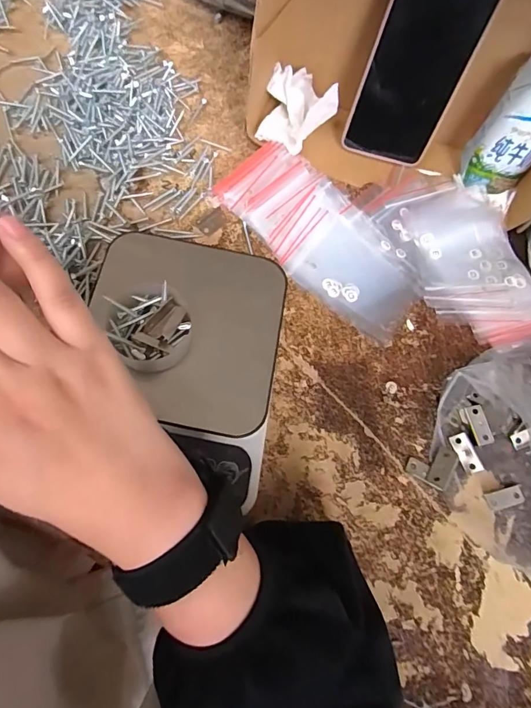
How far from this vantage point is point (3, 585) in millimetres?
260

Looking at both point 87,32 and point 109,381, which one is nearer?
point 109,381

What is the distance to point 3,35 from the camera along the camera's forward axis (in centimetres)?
39.7

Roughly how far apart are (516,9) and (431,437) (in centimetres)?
33.7

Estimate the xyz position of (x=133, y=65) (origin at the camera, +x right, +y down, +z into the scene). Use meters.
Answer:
(-0.132, -0.289, 0.402)

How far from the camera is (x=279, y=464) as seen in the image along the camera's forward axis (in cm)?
32.2

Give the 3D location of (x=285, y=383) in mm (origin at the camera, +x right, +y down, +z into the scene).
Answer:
(14, 22, 341)

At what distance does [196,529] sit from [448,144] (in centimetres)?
43.5

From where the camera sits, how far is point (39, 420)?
15.7 centimetres

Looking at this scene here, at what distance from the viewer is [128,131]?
0.374 m

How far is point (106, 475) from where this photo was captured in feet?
0.580

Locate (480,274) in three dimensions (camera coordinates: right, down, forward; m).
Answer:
(0.189, -0.072, 0.394)

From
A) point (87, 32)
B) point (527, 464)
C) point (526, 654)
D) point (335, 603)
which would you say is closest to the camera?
point (335, 603)

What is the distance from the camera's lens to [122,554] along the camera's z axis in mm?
190

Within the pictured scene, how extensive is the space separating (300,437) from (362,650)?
141mm

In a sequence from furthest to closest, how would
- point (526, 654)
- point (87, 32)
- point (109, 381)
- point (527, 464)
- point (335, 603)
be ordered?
point (87, 32)
point (527, 464)
point (526, 654)
point (335, 603)
point (109, 381)

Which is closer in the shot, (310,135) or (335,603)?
(335,603)

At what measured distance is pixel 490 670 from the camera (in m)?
0.306

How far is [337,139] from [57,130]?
0.268 metres

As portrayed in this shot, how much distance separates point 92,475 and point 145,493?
0.96 inches

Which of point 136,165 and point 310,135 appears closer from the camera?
point 136,165

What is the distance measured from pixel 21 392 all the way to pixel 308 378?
22.9 cm

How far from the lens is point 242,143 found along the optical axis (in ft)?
1.340
